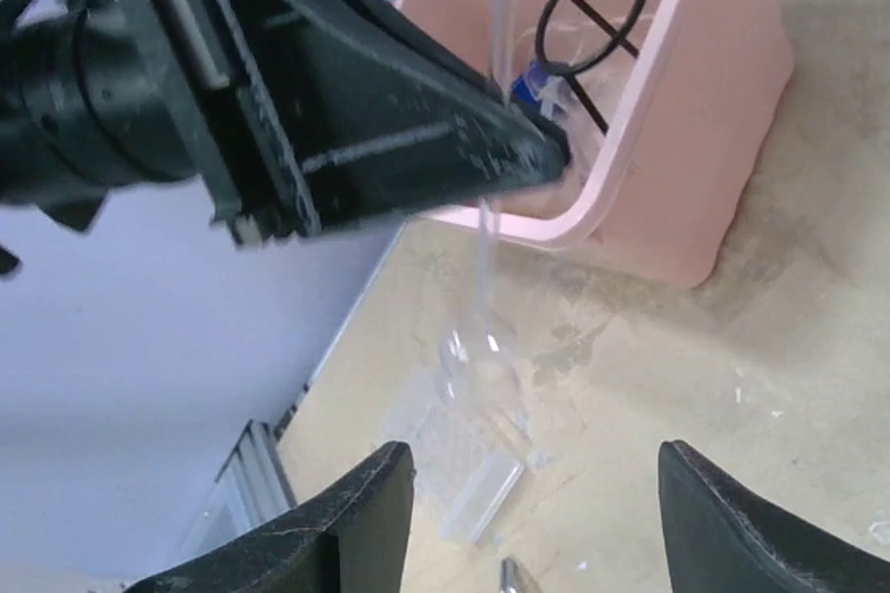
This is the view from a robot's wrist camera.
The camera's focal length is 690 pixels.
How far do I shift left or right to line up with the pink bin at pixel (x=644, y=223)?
5.6cm to the right
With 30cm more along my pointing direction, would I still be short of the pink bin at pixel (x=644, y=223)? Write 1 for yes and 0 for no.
0
